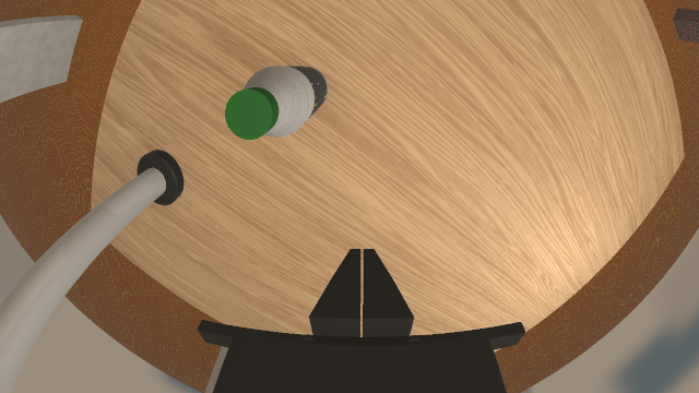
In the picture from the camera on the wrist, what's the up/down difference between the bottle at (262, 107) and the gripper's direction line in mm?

Up: 67 mm

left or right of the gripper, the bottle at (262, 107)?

Left

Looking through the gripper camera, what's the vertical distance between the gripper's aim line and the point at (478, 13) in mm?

Up: 169 mm

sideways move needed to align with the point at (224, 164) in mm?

Left: 191 mm

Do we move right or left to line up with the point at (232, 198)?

Left

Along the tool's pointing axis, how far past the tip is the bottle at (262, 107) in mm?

About 44 mm

